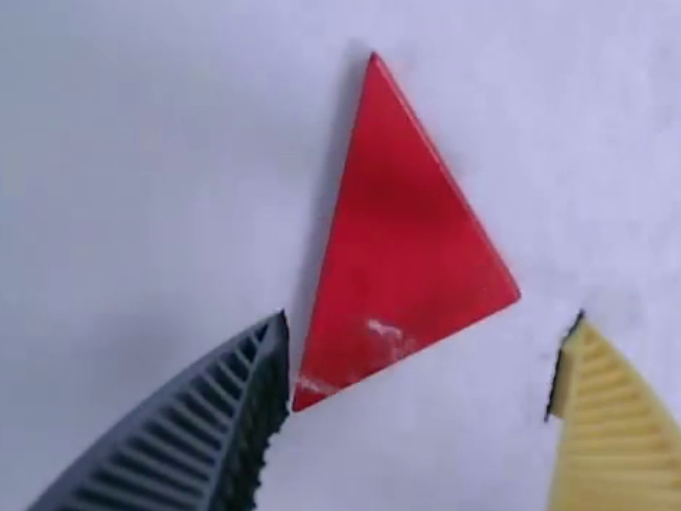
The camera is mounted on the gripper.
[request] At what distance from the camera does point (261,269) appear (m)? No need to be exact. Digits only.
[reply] 0.17
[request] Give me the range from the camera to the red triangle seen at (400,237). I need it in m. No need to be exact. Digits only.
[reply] 0.16
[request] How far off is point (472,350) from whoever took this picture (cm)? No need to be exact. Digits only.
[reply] 17
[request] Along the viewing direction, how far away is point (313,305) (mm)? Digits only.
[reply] 174
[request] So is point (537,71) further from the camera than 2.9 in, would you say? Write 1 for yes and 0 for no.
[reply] 1
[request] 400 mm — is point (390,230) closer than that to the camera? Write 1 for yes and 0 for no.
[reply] 1
